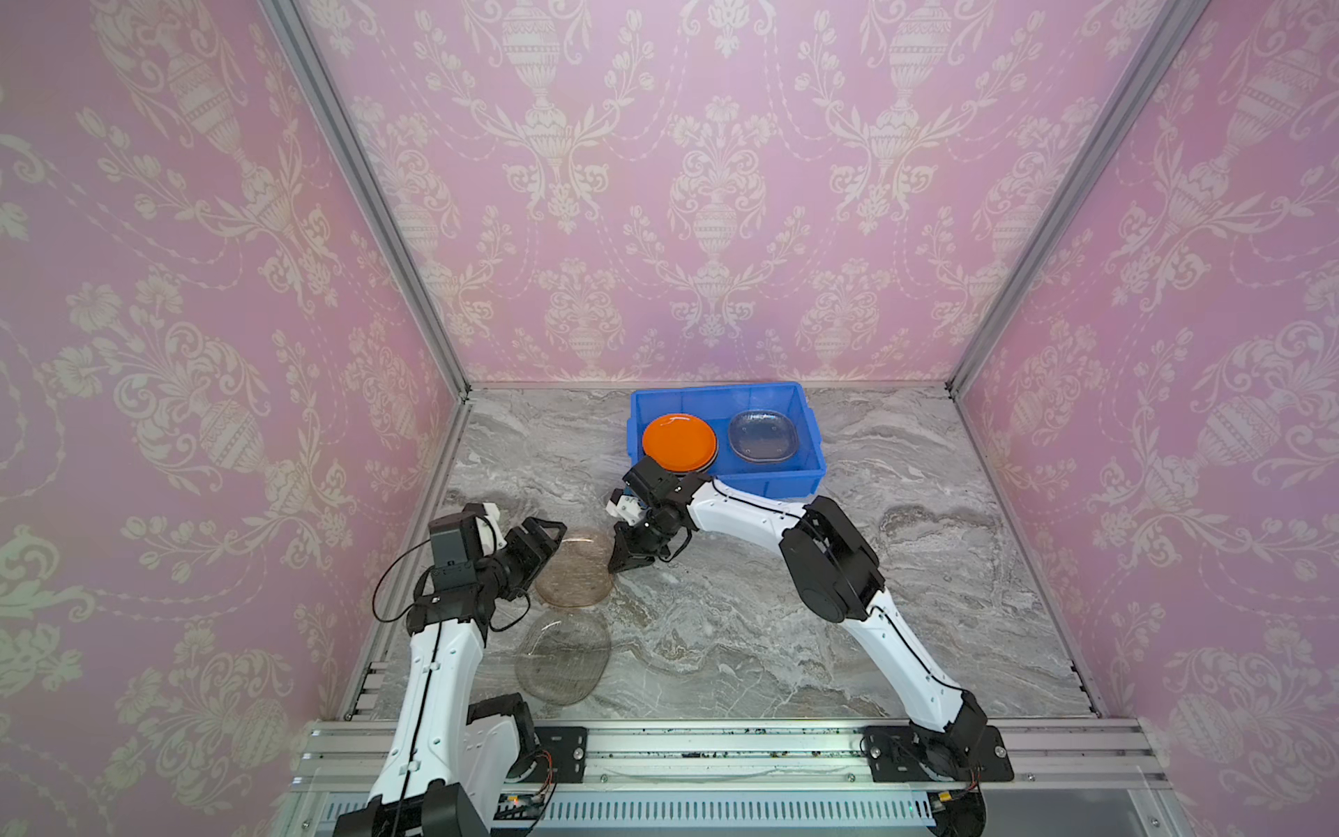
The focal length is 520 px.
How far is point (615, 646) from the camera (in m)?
0.857
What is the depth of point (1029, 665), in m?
0.835
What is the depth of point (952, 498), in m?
1.039
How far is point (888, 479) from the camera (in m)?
1.071
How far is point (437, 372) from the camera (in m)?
1.192
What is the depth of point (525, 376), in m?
1.259
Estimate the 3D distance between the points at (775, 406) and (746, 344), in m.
0.155
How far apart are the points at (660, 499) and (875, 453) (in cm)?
54.8
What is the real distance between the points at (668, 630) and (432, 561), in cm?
45.7
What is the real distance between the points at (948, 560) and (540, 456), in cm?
82.9
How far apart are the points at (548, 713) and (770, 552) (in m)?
0.458
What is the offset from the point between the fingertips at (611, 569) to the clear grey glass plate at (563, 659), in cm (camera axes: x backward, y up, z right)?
9.0, -12.4, -6.5
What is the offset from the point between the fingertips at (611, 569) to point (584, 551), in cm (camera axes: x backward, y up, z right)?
-3.5, 2.5, -5.5
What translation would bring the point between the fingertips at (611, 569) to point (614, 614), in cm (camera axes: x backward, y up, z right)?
4.4, -6.5, 1.2
